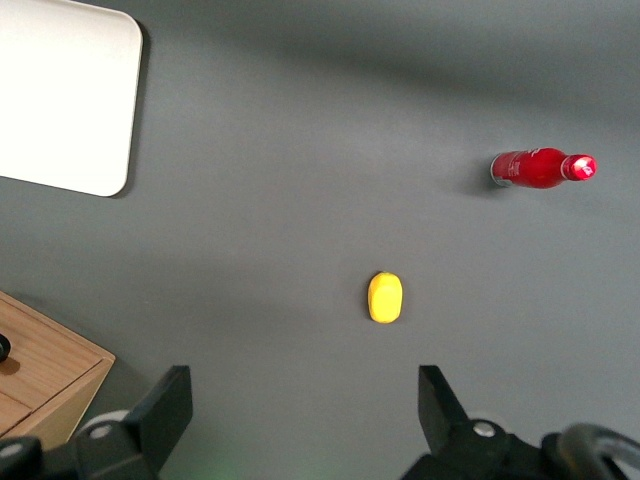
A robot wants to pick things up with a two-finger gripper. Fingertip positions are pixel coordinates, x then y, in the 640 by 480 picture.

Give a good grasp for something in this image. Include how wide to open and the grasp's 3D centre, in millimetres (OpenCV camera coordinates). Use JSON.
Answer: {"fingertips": [[560, 189], [563, 147]], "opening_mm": 48, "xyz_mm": [270, -82, 435]}

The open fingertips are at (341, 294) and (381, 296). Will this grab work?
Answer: No

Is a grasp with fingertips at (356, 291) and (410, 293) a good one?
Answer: Yes

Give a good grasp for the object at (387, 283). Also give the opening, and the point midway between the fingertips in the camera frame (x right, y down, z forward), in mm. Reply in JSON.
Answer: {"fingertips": [[361, 295], [405, 294]], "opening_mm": 69, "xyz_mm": [92, 86, 606]}

